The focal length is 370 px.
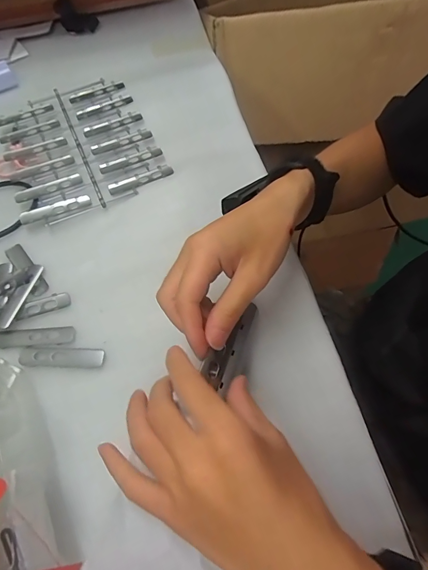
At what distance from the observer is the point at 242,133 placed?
48.0 cm

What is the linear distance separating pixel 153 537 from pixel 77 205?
0.350m

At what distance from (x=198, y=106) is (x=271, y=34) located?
0.180m

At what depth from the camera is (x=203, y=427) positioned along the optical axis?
0.186 m

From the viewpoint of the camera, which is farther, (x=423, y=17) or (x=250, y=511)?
(x=423, y=17)

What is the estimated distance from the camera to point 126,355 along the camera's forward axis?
33.1 cm

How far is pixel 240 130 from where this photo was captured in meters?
0.484

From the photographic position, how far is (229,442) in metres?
0.176

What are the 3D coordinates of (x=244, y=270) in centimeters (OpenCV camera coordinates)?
(2.2, -0.9, 26.4)

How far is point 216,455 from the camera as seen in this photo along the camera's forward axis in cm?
17.5

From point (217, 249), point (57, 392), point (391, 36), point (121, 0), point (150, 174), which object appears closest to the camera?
point (217, 249)

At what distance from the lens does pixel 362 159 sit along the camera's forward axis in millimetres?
382

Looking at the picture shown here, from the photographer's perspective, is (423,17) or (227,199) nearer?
(227,199)

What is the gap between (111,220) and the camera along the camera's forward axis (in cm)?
42.2

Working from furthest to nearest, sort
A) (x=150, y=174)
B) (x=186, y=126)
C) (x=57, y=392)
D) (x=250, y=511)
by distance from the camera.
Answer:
(x=186, y=126)
(x=150, y=174)
(x=57, y=392)
(x=250, y=511)

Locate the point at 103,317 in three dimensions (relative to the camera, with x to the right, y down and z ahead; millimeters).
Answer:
(-106, 33, 356)

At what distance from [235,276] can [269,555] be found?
171mm

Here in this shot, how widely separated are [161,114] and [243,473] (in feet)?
1.547

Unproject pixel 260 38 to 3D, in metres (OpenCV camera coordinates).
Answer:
(0.071, -0.364, 0.590)

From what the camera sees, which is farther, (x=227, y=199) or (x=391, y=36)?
(x=391, y=36)

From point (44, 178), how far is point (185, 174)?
16.8 centimetres

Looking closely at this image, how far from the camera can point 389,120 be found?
38.4 cm

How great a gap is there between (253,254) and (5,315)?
254 millimetres
